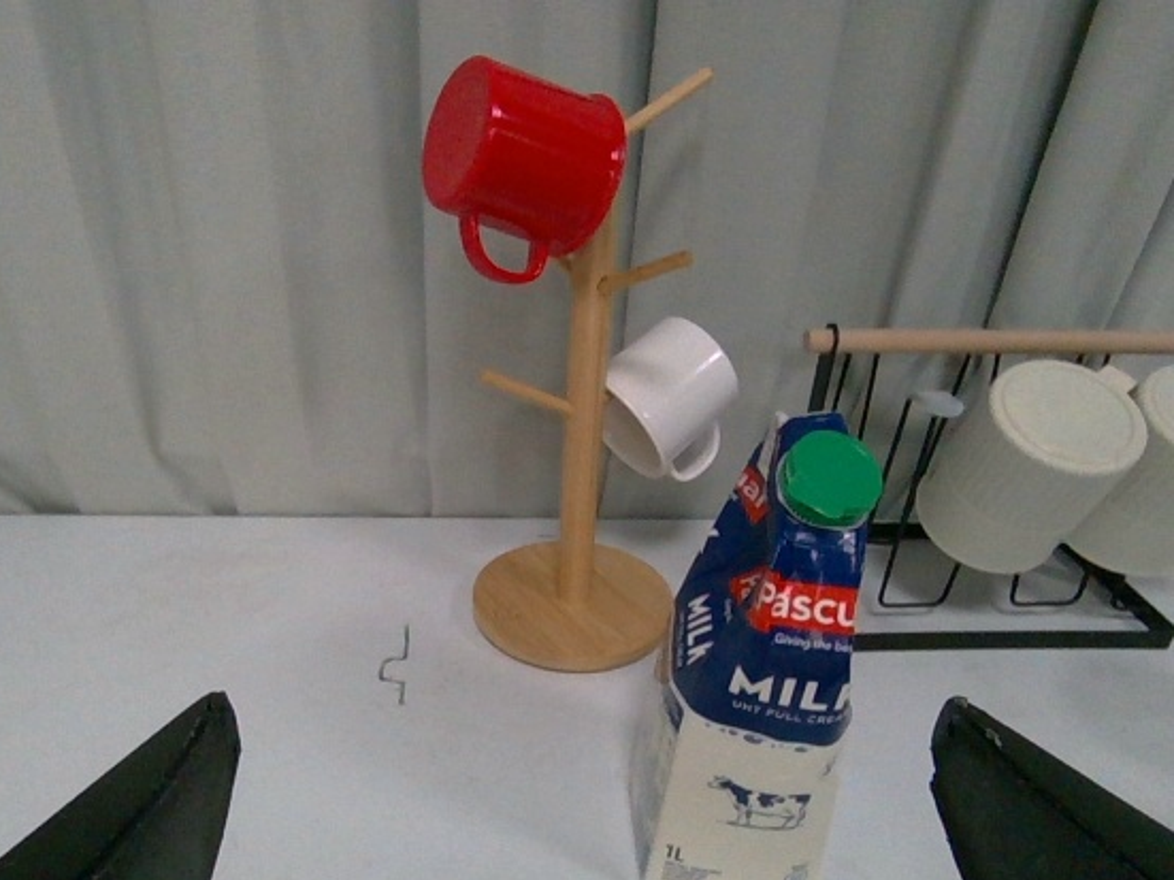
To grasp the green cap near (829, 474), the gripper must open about 3.2 centimeters.
